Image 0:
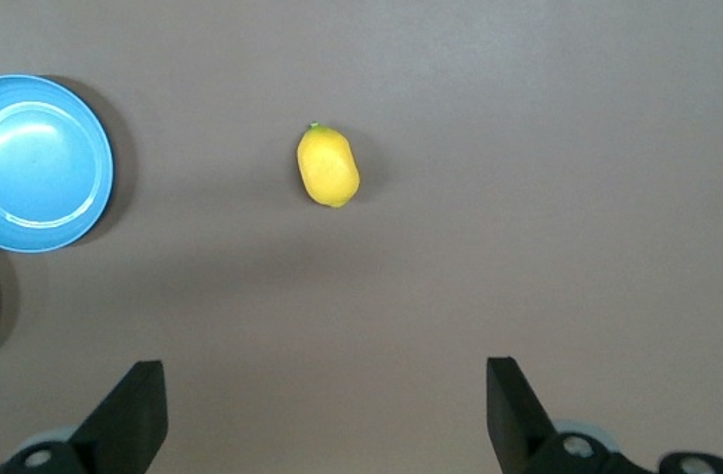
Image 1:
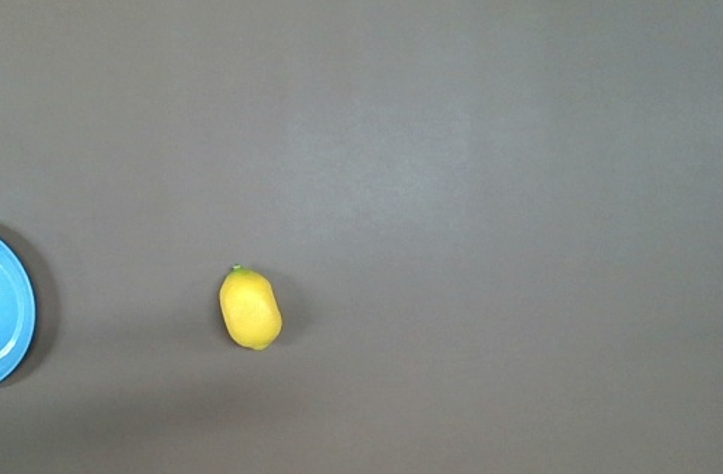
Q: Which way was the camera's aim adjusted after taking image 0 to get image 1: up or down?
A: Up.
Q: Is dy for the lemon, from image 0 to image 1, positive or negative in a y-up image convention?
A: Negative.
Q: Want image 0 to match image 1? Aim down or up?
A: Up.
